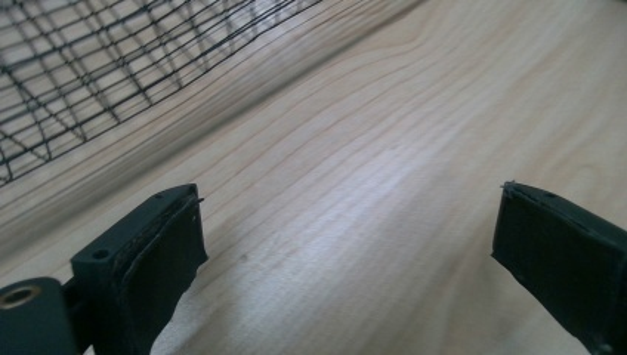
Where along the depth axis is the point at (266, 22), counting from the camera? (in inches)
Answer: 6.1 in
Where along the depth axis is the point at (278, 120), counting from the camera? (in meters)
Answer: 0.133 m
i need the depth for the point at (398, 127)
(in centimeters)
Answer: 13.3 cm
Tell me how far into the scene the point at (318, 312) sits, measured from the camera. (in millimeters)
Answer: 101 mm
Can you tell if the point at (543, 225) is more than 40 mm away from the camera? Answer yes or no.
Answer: yes
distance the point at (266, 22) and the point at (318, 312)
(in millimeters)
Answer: 133 mm
